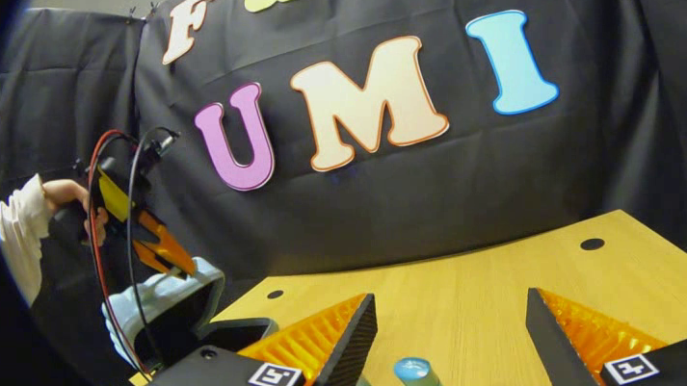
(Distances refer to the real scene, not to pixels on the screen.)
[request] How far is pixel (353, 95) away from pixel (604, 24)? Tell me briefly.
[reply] About 0.751 metres.
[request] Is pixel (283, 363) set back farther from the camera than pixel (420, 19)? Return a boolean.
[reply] false
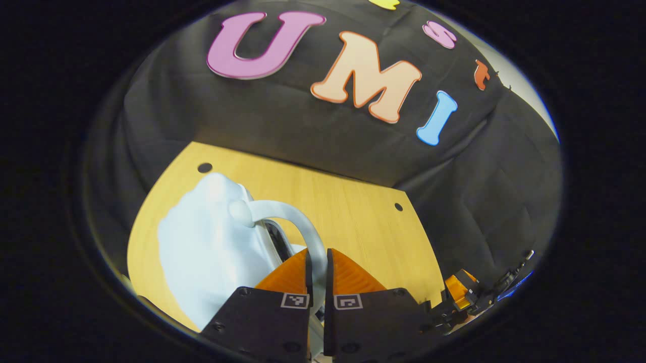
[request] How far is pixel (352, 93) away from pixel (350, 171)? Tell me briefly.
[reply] About 0.374 metres.
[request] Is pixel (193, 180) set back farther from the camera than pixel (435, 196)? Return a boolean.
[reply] false
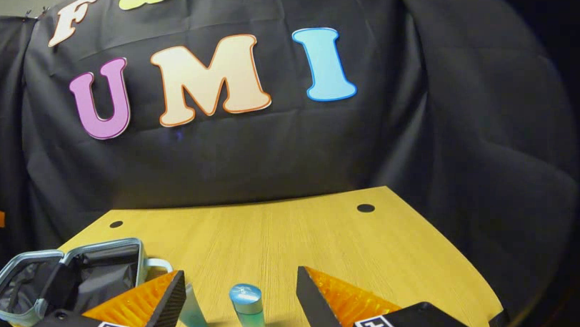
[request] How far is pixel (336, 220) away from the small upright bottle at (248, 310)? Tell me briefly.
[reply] About 0.452 metres.
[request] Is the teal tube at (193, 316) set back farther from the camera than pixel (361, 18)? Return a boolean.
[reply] false
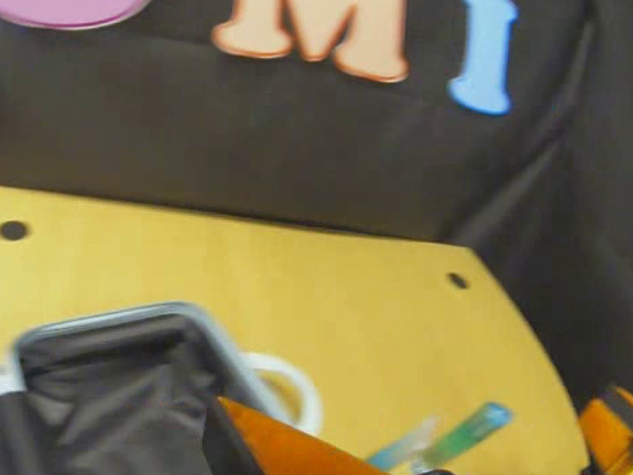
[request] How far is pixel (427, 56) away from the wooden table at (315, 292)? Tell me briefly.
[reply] About 0.488 metres.
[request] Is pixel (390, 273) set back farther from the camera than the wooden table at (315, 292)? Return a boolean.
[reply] true
